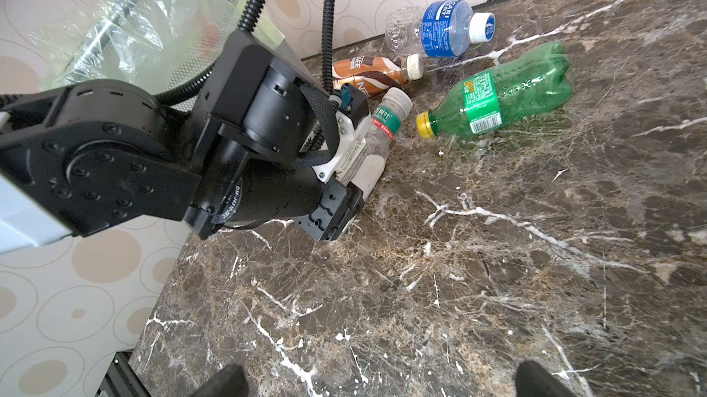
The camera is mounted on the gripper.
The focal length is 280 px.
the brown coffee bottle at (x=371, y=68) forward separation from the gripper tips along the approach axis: 0.425 meters.
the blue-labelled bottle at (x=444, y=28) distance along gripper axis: 0.371 meters.
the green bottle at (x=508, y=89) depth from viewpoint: 0.284 meters.
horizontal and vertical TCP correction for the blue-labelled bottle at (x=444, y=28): Right: 0.089 meters, up: 0.131 meters.
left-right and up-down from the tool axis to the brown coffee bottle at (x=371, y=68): Left: 0.009 meters, up: 0.087 meters.
